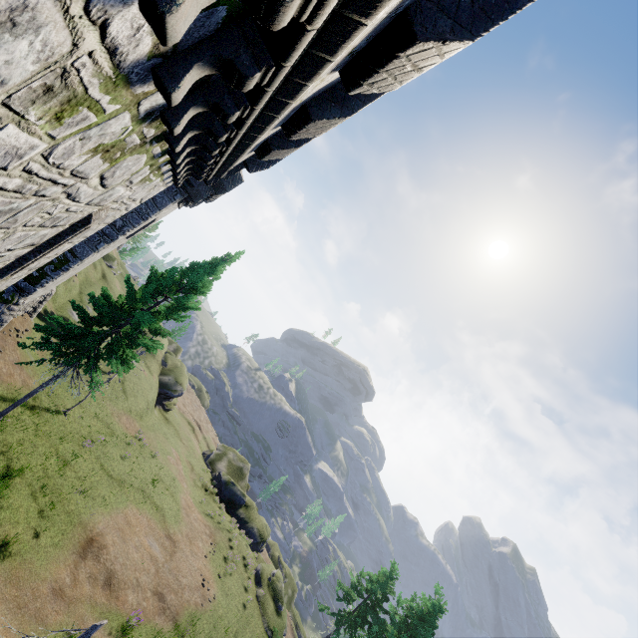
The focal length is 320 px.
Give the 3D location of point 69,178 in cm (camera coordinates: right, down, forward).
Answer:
(-262, -147, 335)

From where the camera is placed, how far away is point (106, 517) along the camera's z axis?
763 inches

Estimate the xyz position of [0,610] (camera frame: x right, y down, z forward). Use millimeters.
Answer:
(-11459, 10490, 11477)

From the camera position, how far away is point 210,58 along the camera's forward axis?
2354 millimetres

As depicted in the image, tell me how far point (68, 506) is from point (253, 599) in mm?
19805

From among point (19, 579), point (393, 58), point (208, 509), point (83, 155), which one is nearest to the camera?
point (83, 155)

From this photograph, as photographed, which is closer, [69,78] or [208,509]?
[69,78]

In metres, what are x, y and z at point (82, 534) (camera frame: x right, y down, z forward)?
(-12.61, 11.49, 16.98)

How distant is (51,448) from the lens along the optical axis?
61.5 feet

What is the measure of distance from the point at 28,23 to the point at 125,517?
2719 centimetres

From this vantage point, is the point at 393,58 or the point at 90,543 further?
the point at 90,543

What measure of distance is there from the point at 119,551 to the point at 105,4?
24.6 m

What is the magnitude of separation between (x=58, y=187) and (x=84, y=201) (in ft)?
4.87

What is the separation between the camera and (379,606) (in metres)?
26.9

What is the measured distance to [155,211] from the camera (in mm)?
18016

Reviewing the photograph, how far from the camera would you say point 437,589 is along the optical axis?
25297 mm

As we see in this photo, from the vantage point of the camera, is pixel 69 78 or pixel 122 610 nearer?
pixel 69 78

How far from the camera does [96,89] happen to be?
2.05 metres

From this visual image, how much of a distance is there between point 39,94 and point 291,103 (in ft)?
8.09

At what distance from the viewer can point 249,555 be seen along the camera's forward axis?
3275cm

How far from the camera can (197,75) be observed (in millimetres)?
2510

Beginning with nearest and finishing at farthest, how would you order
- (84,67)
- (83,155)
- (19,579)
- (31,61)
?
(31,61) → (84,67) → (83,155) → (19,579)

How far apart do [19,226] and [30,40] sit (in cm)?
345
